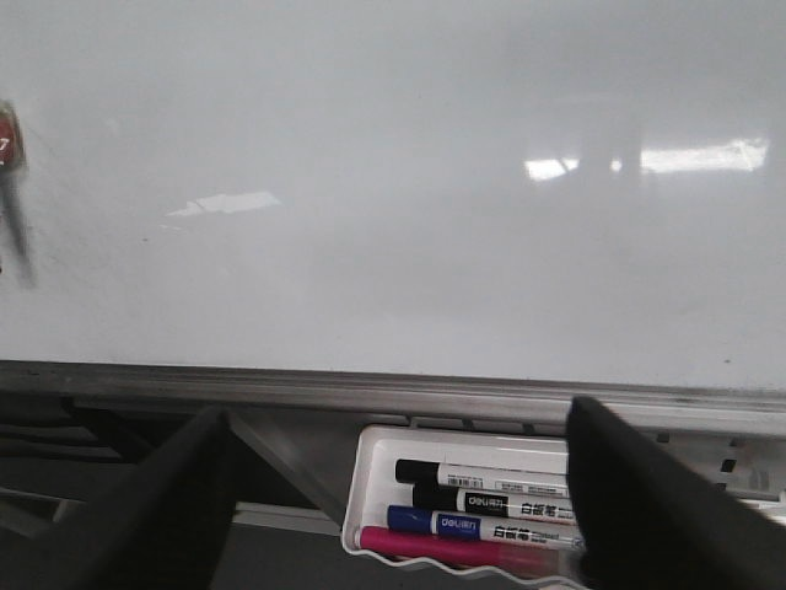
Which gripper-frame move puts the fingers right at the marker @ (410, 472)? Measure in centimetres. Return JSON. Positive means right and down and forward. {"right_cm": 1.2, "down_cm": 20.0, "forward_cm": 24.7}
